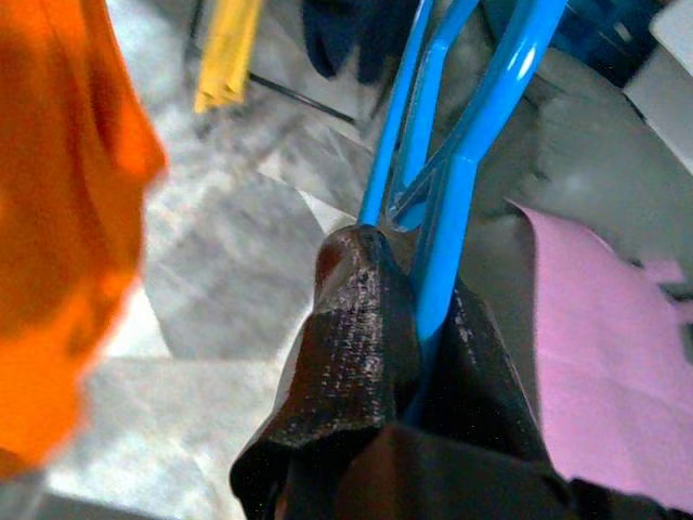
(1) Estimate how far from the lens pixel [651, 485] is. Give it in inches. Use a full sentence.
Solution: Pixel [651, 485] appears at a camera distance of 19.9 in.
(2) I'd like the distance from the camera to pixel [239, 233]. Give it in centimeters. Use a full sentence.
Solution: From the lens, pixel [239, 233] is about 97.6 cm away.
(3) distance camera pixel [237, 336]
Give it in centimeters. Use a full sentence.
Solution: The camera sees pixel [237, 336] at a depth of 84.5 cm.
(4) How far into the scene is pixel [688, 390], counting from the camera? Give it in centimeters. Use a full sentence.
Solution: Pixel [688, 390] appears at a camera distance of 63.2 cm.
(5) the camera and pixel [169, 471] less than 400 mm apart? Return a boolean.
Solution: false
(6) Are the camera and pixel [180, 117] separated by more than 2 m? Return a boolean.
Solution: false
